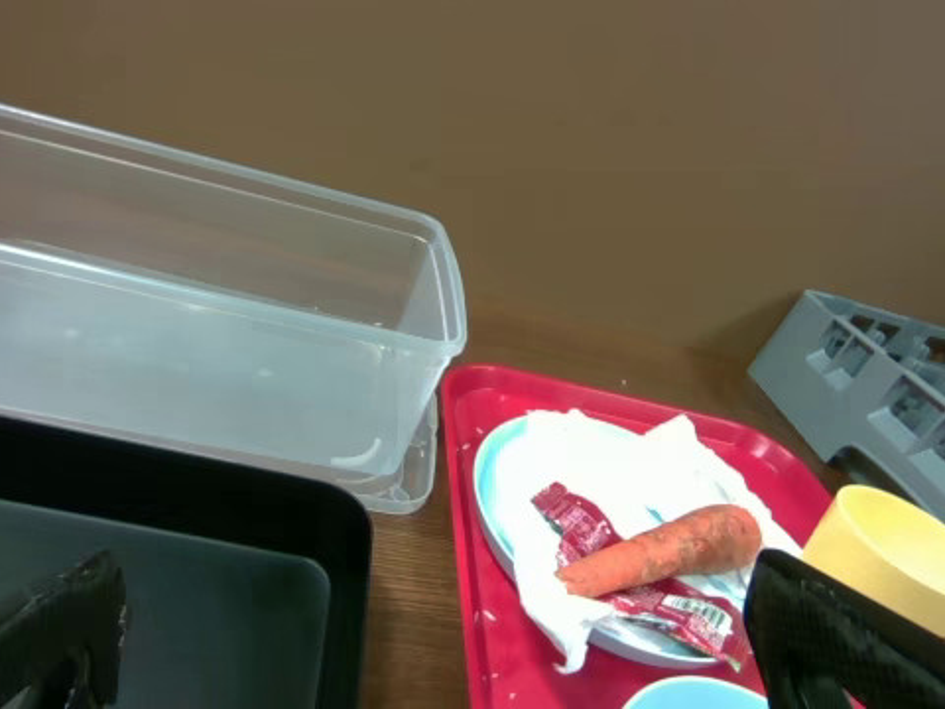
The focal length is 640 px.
<question>From the camera's view, if a tape measure were pulled out from the gripper to reach the white tissue, which way would it extend, left or right?</question>
<answer>Right.</answer>
<question>Scanning the camera image from right to left, does the orange carrot show up later than the gripper?</question>
<answer>No.</answer>
<question>If the gripper slid straight sideways into the orange carrot, which side of the orange carrot, as the camera sees it, would not take the hit, left or right?</question>
<answer>Right.</answer>
<question>Is the gripper's horizontal pixel coordinate smaller or larger than the white tissue's, when x is measured from the right edge of the camera image?</question>
<answer>Larger.</answer>
